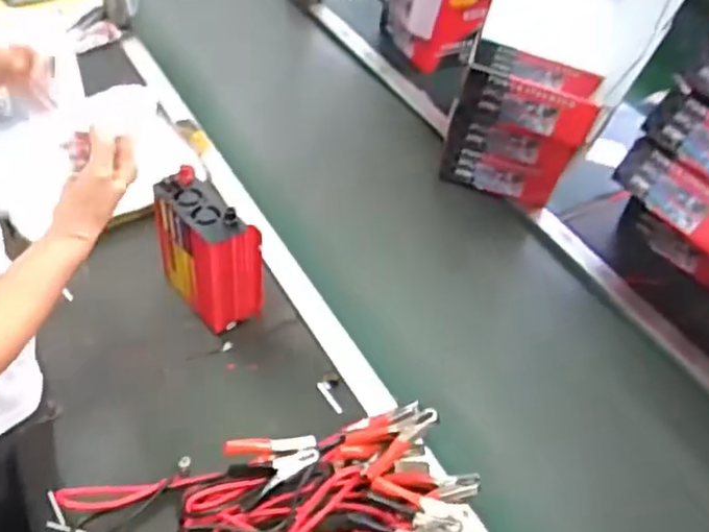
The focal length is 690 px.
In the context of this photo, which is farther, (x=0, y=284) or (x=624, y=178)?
(x=624, y=178)

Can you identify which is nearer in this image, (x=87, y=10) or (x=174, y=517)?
(x=174, y=517)

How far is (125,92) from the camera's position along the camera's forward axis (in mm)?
1181

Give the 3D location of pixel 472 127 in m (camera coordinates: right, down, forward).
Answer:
(0.193, -0.226, 1.145)

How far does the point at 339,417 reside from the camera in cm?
87.5

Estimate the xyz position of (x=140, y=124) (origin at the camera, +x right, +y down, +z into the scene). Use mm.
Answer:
(-364, -240, 1164)

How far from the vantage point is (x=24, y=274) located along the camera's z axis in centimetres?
61.4

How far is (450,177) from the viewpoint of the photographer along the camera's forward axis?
1.217m

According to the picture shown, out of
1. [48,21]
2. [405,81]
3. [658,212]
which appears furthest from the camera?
[405,81]

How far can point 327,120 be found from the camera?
136.6 centimetres

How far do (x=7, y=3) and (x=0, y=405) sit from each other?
988mm

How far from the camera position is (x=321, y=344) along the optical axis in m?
0.952

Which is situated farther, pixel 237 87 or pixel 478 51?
pixel 237 87

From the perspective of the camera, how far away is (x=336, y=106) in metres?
1.392

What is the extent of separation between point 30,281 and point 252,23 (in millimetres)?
1376

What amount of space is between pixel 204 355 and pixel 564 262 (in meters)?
0.596

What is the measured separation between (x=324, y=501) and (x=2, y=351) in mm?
347

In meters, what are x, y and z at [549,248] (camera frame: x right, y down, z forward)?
(0.321, -0.028, 1.155)

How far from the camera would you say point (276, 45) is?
1.693 m

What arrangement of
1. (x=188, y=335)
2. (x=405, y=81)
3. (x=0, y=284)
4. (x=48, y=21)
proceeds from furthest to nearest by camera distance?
(x=405, y=81) > (x=48, y=21) > (x=188, y=335) > (x=0, y=284)

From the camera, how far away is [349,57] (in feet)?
4.976

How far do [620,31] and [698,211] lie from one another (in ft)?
1.265

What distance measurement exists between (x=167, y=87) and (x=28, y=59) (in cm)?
57.7
